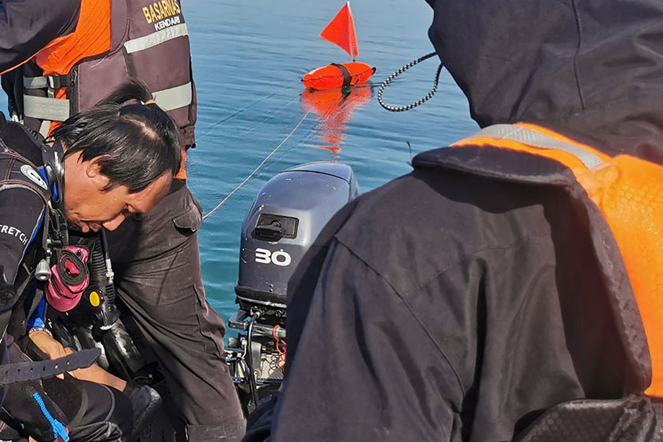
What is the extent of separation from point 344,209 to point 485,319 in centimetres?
19

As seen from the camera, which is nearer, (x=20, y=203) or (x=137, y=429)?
(x=20, y=203)

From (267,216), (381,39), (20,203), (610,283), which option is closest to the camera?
(610,283)

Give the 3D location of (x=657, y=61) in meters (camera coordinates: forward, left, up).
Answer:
(1.10, -0.32, 0.16)

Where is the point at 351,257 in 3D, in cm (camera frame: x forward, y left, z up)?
(106, -2, -4)

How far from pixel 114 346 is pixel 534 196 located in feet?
9.45

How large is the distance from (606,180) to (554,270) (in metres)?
0.10

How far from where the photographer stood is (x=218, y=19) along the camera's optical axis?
16923mm

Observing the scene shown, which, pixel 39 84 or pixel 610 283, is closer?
pixel 610 283

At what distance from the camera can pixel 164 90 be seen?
3.92m

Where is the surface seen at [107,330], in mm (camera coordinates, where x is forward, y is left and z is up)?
(3675, 820, -401)

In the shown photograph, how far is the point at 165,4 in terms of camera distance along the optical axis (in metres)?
3.83

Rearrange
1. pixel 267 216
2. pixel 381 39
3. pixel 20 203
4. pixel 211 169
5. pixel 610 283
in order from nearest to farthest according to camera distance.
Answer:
pixel 610 283 < pixel 20 203 < pixel 267 216 < pixel 211 169 < pixel 381 39

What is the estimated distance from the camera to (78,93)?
373 centimetres

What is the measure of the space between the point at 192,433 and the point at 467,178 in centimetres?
276

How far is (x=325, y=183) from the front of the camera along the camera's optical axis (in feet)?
14.2

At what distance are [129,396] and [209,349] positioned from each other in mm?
385

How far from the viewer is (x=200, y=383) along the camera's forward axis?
3.69 m

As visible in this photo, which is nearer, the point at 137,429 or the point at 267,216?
the point at 137,429

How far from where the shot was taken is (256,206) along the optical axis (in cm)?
420

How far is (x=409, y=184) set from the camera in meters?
1.08

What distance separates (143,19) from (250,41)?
1202 cm

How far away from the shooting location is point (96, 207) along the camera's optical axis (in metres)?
3.22
